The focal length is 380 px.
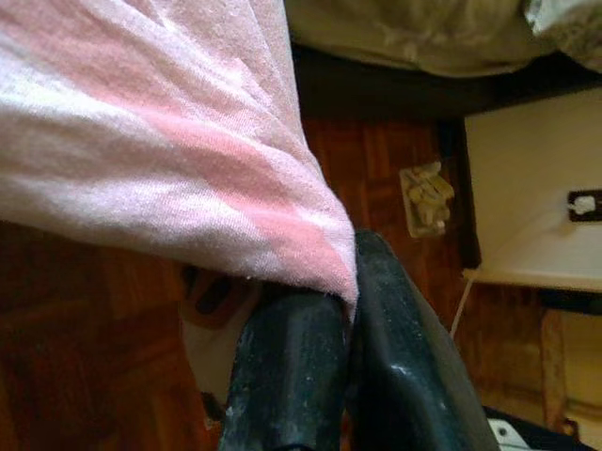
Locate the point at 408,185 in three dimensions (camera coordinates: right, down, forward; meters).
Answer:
(0.331, -0.107, 1.119)

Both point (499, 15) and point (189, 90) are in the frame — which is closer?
point (189, 90)

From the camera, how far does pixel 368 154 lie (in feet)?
3.273

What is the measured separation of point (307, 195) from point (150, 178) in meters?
0.026

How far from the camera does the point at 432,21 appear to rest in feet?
1.719

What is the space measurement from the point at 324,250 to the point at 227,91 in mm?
37

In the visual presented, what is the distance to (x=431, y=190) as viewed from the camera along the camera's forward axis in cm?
113.3

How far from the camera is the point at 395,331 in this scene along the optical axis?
0.191 feet

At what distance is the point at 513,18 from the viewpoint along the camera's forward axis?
1.807 feet

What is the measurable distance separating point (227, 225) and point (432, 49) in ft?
2.232

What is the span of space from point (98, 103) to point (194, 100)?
1.6 centimetres

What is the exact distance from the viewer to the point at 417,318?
60 millimetres

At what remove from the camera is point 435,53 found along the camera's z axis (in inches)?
25.22

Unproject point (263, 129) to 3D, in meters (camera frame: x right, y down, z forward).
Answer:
(-0.007, -0.018, 0.073)

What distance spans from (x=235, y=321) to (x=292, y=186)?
2.8 centimetres

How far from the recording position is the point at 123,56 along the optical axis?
63 millimetres

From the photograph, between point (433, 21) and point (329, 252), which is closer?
point (329, 252)

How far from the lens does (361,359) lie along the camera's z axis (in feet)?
0.198

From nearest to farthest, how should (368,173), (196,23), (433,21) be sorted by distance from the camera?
(196,23), (433,21), (368,173)

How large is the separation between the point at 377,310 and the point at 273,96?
56 millimetres

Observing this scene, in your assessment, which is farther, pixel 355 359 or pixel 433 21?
pixel 433 21

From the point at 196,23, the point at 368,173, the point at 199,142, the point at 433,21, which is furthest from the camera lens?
the point at 368,173

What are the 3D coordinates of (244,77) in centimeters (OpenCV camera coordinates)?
(-1.2, -3.2, 8.4)
